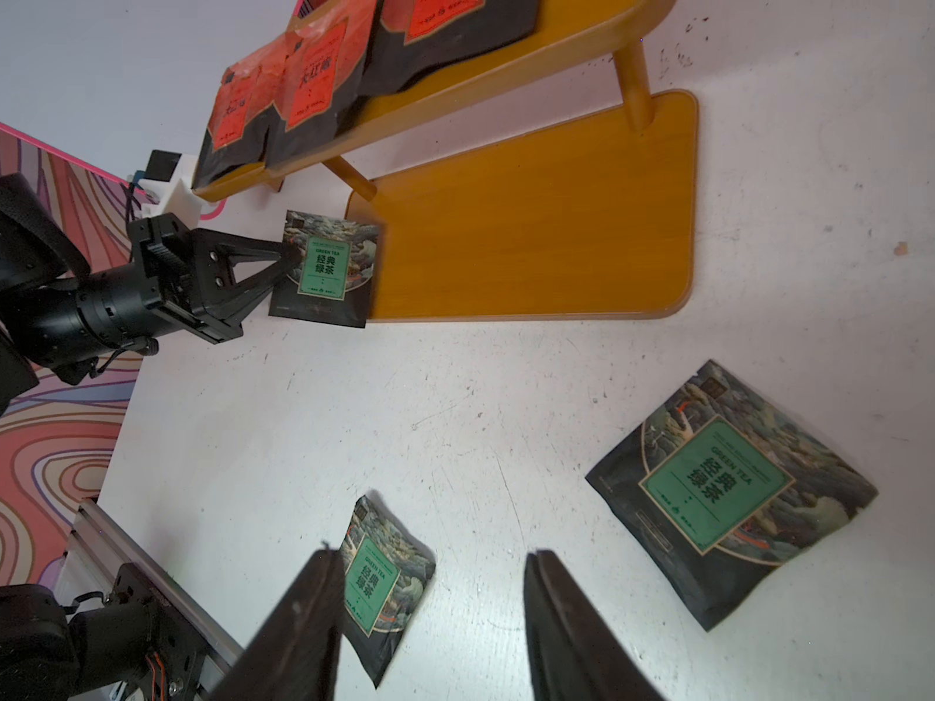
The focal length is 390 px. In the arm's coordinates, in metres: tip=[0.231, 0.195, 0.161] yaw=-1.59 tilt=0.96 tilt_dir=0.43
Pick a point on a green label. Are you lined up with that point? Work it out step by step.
Green label: pixel (714, 483)
Where the gripper would land, going straight down: (587, 540)
Gap right in the picture: about 0.064 m
Gap up in the picture: about 0.026 m
Picture right, in the arm's axes = (cos(yaw), sin(yaw)) = (cos(-1.59), sin(-1.59)) = (-0.019, -1.000)
Picture up, in the arm's axes = (-sin(yaw), cos(yaw)) = (1.000, -0.019)
Move = gap right * picture right + gap up * picture up = 0.064 * (-0.019, -1.000) + 0.026 * (1.000, -0.019) = (0.025, -0.064) m
Goal = tip + move = (0.231, 0.195) + (0.025, -0.064) = (0.256, 0.131) m
Distance to move = sqrt(0.025^2 + (-0.064)^2) = 0.069 m
Lined up (within 0.02 m)? 0.069 >= 0.02, so no
